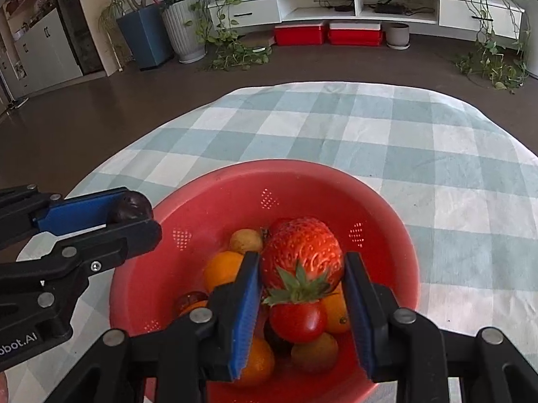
Operator: If one sentence says the green-and-white checked cloth located at <512, 251> is not left of centre and another says the green-and-white checked cloth located at <512, 251> is not right of centre, which sentence is correct, the second or the first?
Robot: The first
Operator: If the green-and-white checked cloth located at <512, 251> were pushed sideways toward the image's middle, would it go left or right?
Robot: Left
